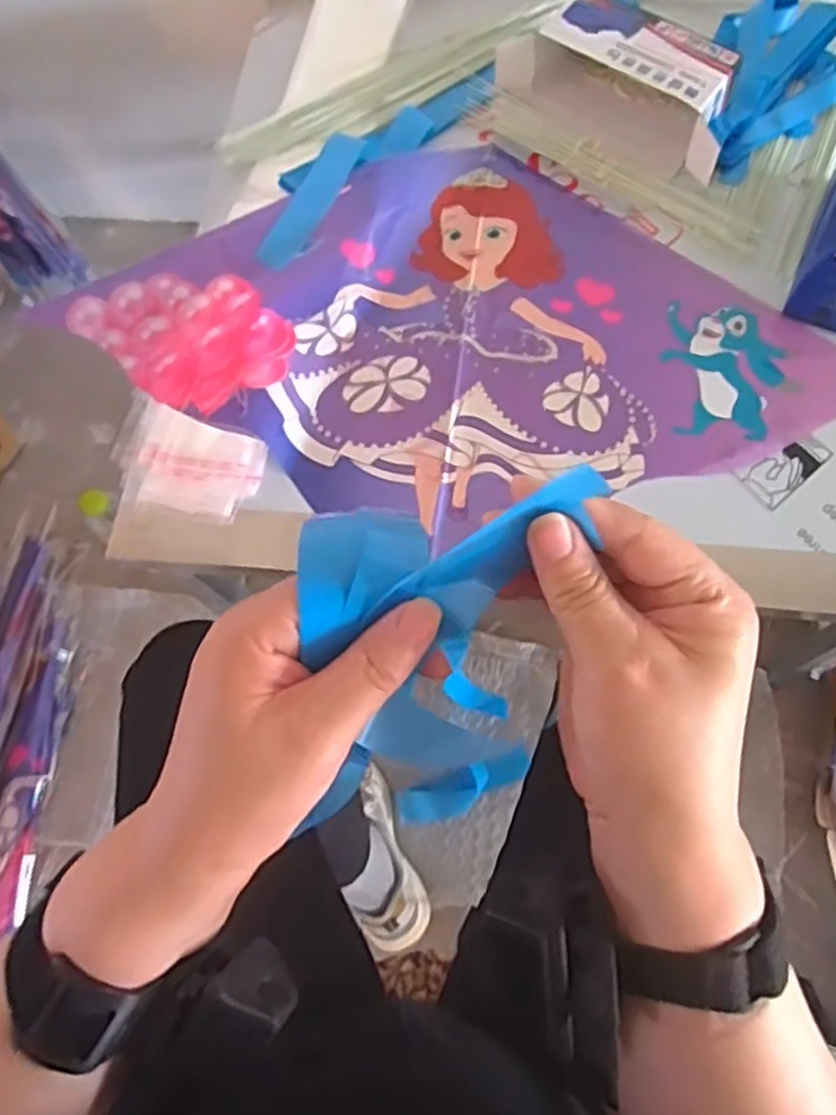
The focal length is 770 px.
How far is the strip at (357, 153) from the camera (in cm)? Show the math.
Endpoints: (256, 258), (491, 64)
Real size: about 33.9 cm
Size in pixels = sqrt((491 - 256)^2 + (258 - 64)^2) = 305 px
Depth = focal length * real size / size in pixels = 770 * 33.9 / 305 = 85.6 cm
